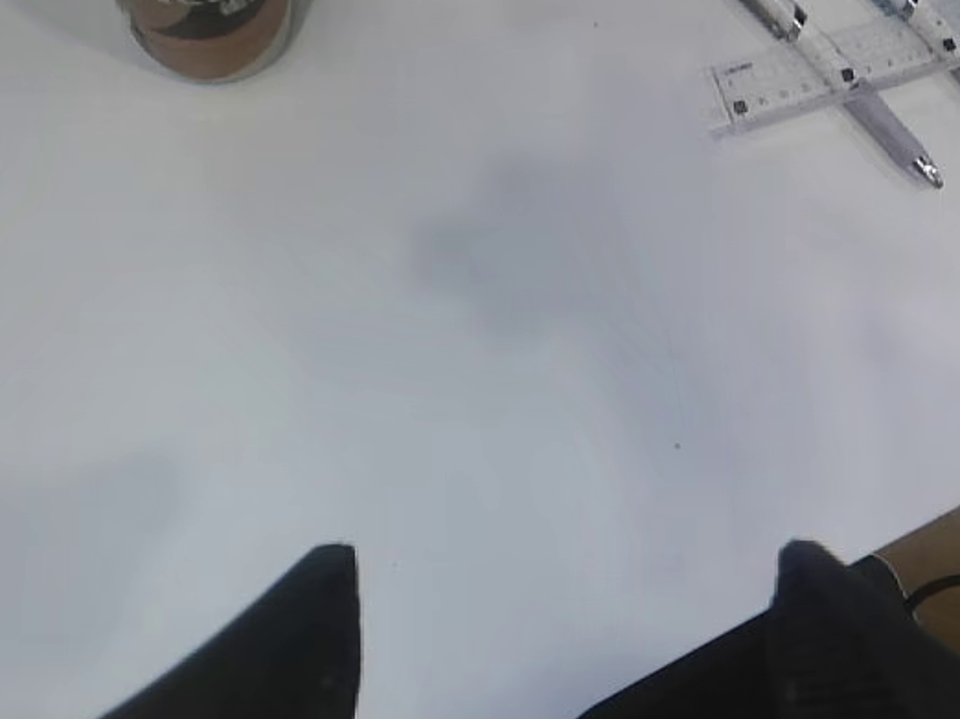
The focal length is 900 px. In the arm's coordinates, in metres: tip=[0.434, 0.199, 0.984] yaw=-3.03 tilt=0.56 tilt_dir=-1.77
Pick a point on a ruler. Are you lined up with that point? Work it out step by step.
Ruler: pixel (773, 87)
Where the gripper would land: (449, 549)
Offset right in the image ≈ 0.126 m
Offset up in the image ≈ 0.185 m
Image right, in the arm's axes = (cos(yaw), sin(yaw)) = (cos(-3.03), sin(-3.03)) = (-0.994, -0.111)
Image up, in the arm's axes = (-sin(yaw), cos(yaw)) = (0.111, -0.994)
Move = offset right × image right + offset up × image up = 0.126 × (-0.994, -0.111) + 0.185 × (0.111, -0.994) = (-0.105, -0.198) m
Target = tip + move = (0.434, 0.199) + (-0.105, -0.198) = (0.329, 0.001) m
Distance to move = √((-0.105)² + (-0.198)²) = 0.224 m
Lined up (within 0.02 m)? 0.224 ≥ 0.02, so no
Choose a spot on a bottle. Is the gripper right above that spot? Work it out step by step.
Bottle: pixel (212, 17)
Where the gripper would land: (449, 549)
Offset right in the image ≈ -0.082 m
Offset up in the image ≈ 0.168 m
Image right, in the arm's axes = (cos(yaw), sin(yaw)) = (cos(-3.03), sin(-3.03)) = (-0.994, -0.111)
Image up, in the arm's axes = (-sin(yaw), cos(yaw)) = (0.111, -0.994)
Move = offset right × image right + offset up × image up = -0.082 × (-0.994, -0.111) + 0.168 × (0.111, -0.994) = (0.100, -0.158) m
Target = tip + move = (0.434, 0.199) + (0.100, -0.158) = (0.534, 0.041) m
Distance to move = √(0.100² + (-0.158)²) = 0.187 m
Lined up (within 0.02 m)? 0.187 ≥ 0.02, so no
